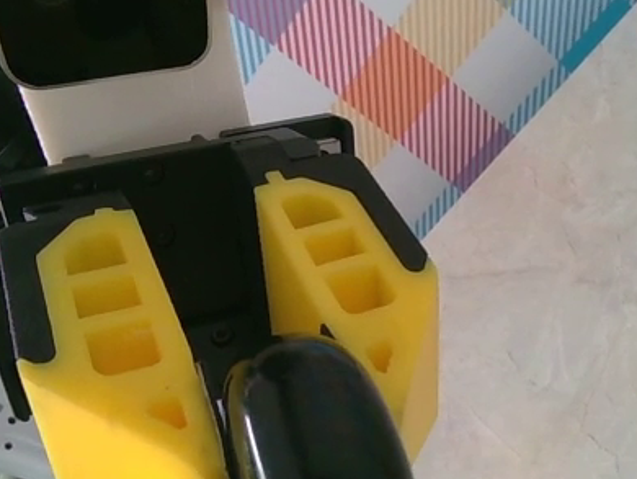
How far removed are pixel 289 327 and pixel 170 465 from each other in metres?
0.04

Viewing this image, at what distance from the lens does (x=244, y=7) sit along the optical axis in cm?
65.4

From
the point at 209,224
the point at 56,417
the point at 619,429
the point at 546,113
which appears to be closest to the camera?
the point at 56,417

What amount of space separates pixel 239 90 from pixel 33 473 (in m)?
0.40

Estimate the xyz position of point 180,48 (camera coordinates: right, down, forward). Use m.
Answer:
(-0.029, -0.040, 0.136)

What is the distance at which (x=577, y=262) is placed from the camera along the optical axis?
521mm

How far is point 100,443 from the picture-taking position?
0.09 metres

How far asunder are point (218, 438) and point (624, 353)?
417 millimetres

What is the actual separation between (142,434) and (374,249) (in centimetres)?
5.5

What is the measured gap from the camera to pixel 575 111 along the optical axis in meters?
0.63

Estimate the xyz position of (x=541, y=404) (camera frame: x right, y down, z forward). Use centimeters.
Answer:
(16.5, 12.2, 47.0)

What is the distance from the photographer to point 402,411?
9.8cm

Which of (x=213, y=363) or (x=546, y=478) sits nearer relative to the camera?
(x=213, y=363)

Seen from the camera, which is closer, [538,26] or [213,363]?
[213,363]

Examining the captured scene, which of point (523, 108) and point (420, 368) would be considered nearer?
point (420, 368)

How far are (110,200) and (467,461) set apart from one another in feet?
1.43

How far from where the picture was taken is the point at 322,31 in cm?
67.6

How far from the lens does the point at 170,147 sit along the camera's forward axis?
0.15 m

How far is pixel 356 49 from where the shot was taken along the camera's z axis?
2.265 ft

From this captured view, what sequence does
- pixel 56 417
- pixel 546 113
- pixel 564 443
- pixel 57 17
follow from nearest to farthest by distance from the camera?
pixel 56 417 < pixel 57 17 < pixel 564 443 < pixel 546 113

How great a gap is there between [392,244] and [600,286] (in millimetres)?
417

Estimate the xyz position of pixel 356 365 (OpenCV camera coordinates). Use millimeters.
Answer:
(5, 17, 85)

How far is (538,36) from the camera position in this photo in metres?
0.71
